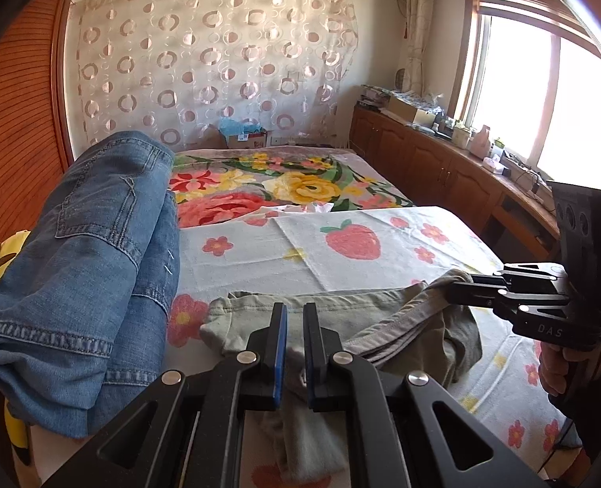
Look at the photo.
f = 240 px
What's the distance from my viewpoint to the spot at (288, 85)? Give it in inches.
Maybe 66.5 in.
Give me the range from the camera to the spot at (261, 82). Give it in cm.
The depth is 161.1 cm.
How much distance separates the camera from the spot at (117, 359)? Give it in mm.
The spot at (117, 359) sits about 115 mm away.
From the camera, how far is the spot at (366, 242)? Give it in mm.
It's roughly 323 mm from the lens.
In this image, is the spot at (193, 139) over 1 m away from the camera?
yes
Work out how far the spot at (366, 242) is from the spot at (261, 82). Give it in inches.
About 72.9 in, straight-line.
